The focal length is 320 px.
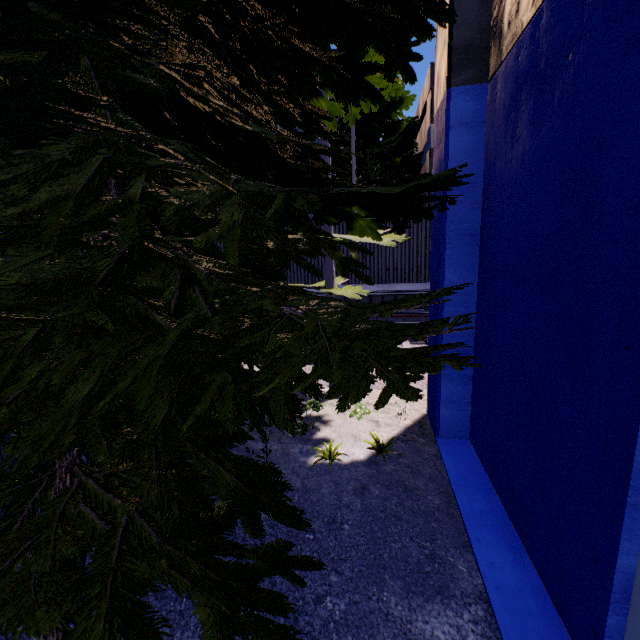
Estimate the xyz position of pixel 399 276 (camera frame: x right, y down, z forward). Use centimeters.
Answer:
(294, -161, 1184)

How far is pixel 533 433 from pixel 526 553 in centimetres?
125

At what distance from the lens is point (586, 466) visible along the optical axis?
7.38 ft

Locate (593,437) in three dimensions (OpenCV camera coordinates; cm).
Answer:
(186, 80, 217)

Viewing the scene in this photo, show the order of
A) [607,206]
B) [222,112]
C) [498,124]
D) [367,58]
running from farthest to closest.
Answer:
[367,58]
[498,124]
[222,112]
[607,206]

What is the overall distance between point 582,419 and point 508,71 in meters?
3.61

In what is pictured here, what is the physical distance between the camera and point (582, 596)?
2.31 m

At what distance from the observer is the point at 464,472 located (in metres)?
4.34

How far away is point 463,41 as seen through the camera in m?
4.04

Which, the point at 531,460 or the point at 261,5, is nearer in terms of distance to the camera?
the point at 261,5

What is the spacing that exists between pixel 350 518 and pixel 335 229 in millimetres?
9938

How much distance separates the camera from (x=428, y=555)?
3.23 m

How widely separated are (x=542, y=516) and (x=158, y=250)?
427 cm

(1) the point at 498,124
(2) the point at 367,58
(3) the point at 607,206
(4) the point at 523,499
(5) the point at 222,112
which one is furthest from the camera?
(2) the point at 367,58

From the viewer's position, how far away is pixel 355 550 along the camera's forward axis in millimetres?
3320

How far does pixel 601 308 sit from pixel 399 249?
993 cm

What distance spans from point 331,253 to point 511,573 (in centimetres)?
375

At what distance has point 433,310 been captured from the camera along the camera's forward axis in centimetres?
527

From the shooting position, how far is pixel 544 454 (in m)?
2.81

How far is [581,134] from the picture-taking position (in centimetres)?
227

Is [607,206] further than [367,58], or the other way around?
[367,58]

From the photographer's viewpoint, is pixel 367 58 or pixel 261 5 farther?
pixel 367 58

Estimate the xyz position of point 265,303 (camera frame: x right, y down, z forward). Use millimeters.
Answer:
(-428, -130, 2516)
